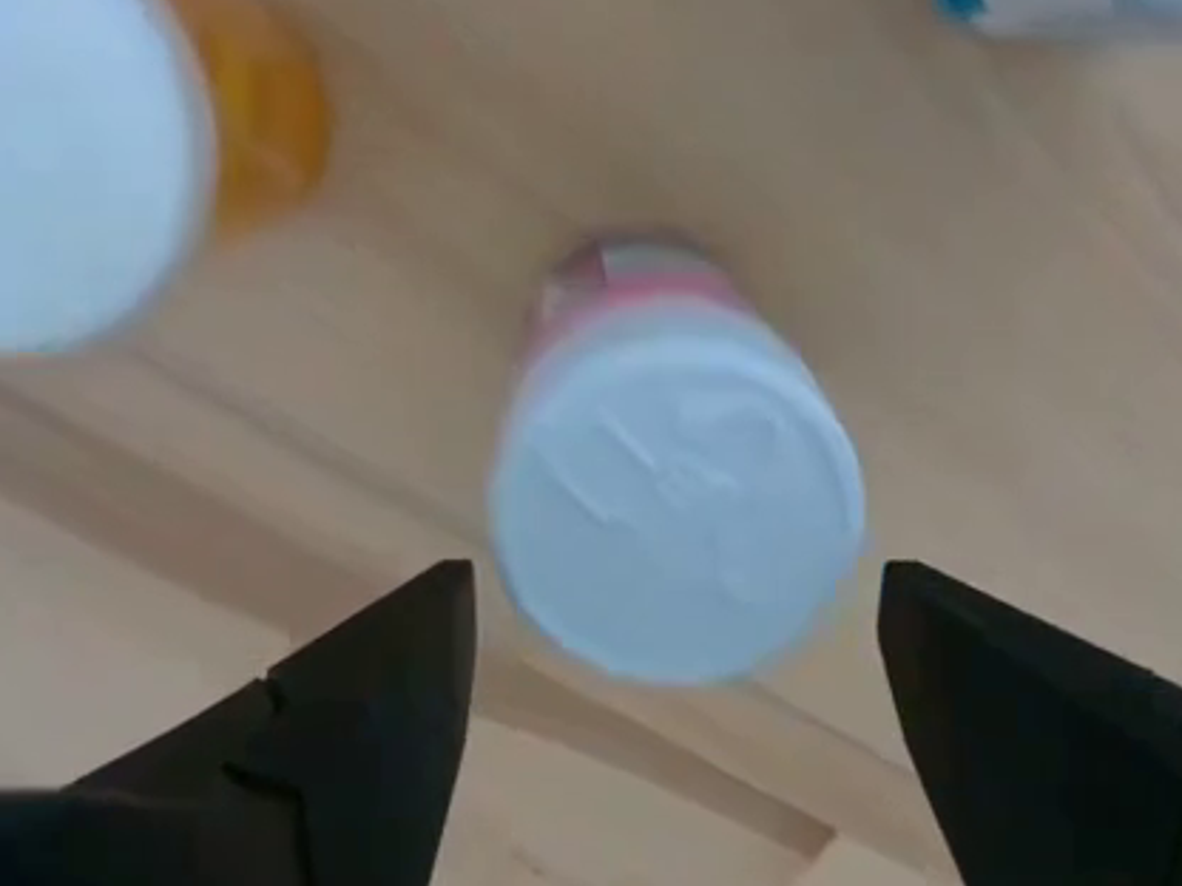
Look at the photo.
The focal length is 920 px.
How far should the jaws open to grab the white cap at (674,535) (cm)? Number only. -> 3.7
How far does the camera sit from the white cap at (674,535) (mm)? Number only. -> 93
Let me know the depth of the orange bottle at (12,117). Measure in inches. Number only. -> 3.5
